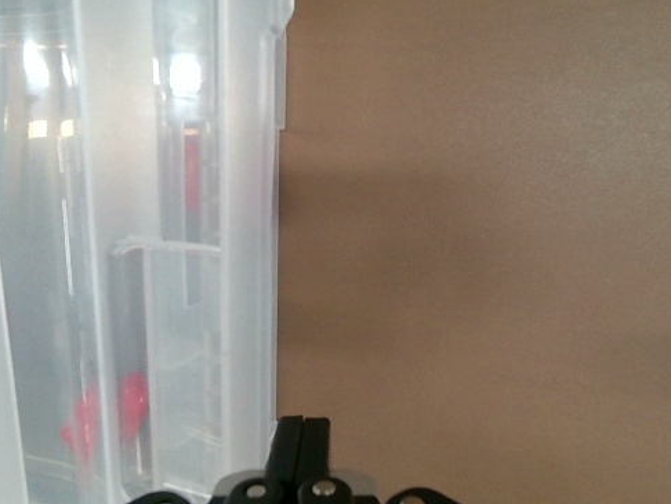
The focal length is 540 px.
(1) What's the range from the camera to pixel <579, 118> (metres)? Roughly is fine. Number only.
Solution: 0.28
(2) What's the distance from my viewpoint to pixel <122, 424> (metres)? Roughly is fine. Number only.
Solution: 0.27
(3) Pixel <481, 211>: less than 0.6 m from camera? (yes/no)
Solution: yes
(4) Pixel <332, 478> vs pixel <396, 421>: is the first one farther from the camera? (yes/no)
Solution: no
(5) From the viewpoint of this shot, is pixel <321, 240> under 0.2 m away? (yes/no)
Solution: no
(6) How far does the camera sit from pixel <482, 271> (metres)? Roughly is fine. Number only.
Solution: 0.31
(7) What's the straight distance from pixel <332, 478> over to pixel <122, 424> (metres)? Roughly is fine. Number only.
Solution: 0.19
